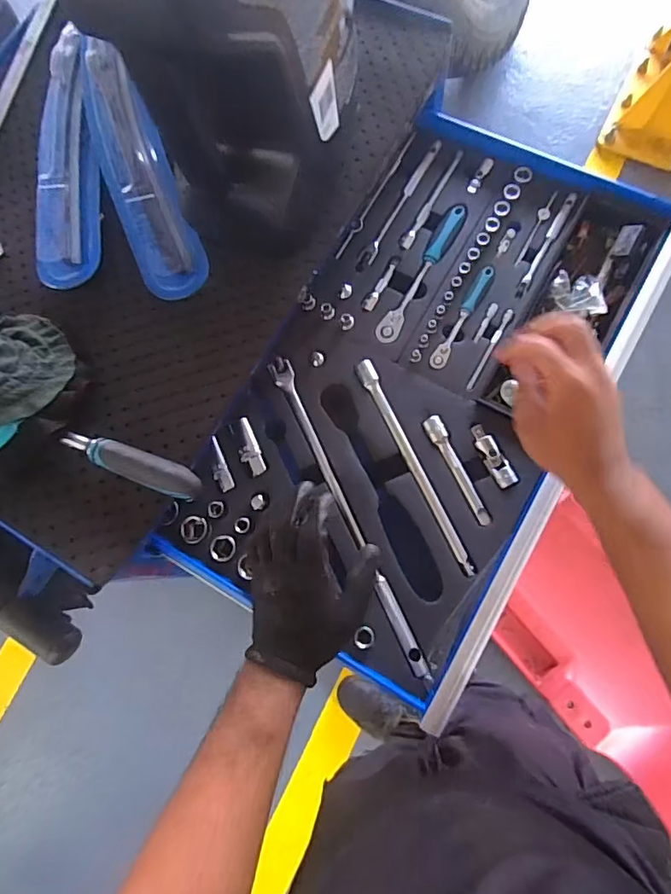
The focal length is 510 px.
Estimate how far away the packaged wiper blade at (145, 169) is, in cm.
53.6
